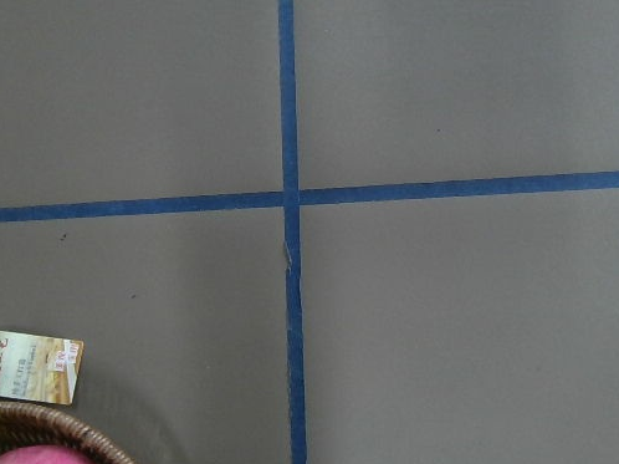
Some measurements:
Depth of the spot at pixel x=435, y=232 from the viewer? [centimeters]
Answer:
That's 35.7 cm.
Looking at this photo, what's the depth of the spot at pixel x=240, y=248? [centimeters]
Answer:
I'd estimate 37.8 cm.
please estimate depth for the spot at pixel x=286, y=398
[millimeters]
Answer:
About 366 mm from the camera.
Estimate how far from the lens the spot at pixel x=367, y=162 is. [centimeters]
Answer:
That's 36.8 cm.
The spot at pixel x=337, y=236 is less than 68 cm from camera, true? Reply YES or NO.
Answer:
YES
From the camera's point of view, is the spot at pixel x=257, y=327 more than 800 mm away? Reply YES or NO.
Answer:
NO
